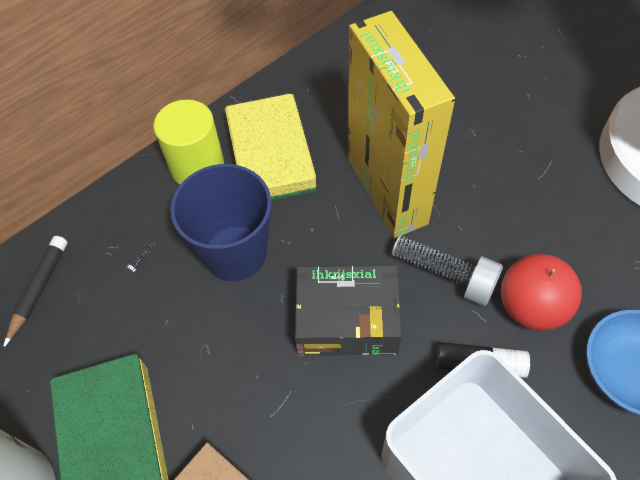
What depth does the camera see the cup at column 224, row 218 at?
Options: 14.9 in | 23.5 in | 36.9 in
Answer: 23.5 in
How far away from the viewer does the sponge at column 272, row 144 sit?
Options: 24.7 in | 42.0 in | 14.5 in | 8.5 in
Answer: 24.7 in
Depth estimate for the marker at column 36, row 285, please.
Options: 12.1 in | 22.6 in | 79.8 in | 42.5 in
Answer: 22.6 in
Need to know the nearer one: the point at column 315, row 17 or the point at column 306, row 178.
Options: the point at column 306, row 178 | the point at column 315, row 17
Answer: the point at column 306, row 178
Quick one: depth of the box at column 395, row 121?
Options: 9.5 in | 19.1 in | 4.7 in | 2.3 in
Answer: 19.1 in
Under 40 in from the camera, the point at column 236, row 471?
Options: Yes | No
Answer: Yes
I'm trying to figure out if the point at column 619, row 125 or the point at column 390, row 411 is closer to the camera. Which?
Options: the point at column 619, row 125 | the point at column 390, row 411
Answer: the point at column 390, row 411
